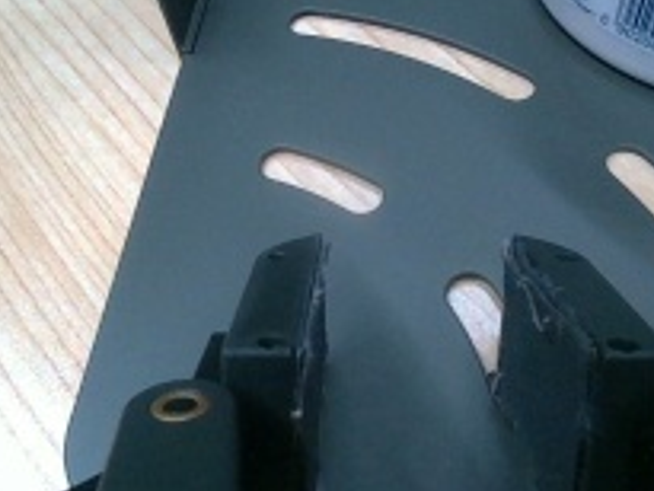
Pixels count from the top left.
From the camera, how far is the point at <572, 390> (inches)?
2.7 inches
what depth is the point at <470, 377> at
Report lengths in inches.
4.2 inches
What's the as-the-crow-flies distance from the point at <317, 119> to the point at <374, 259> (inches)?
1.4 inches
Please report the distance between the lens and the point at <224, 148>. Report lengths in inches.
5.5 inches
